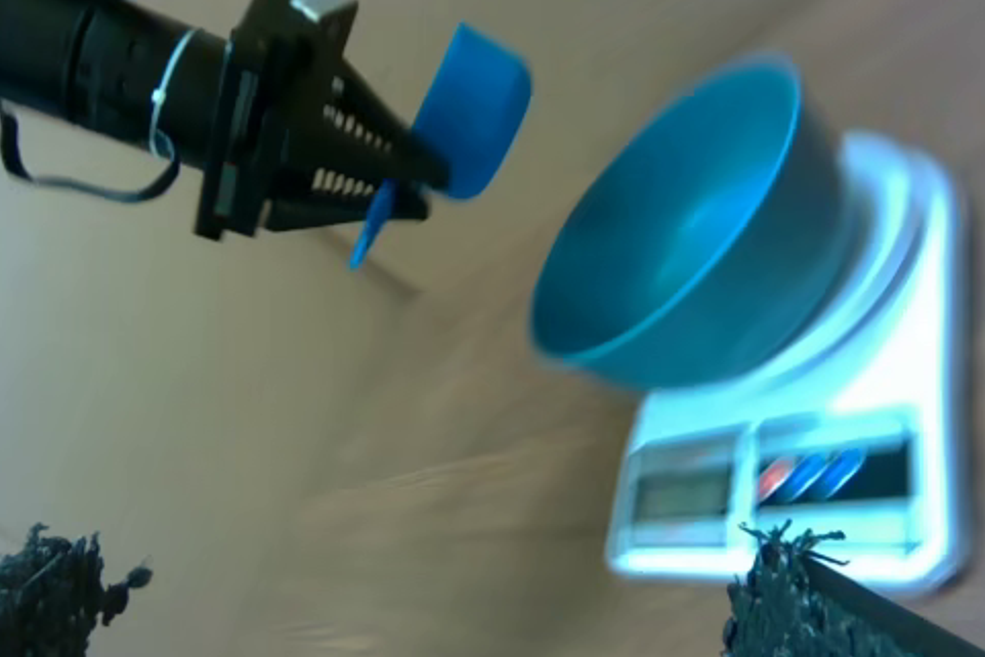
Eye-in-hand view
What is the full left/right, up/down, forward/back move of the jaws toward the blue scoop seen at (480, 95)?

Move 24 mm right, 42 mm up and 268 mm forward.

left or right for the round deep blue plastic bowl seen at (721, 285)

For the round deep blue plastic bowl, it's right.

how far left or right do the fingers have to go to be in line with the scale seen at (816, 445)

Roughly 151 mm right.

What is the remaining forward travel for the fingers to reach the round deep blue plastic bowl?

Something like 162 mm.

Approach-axis distance from fingertips to the scale, please.

Roughly 145 mm.

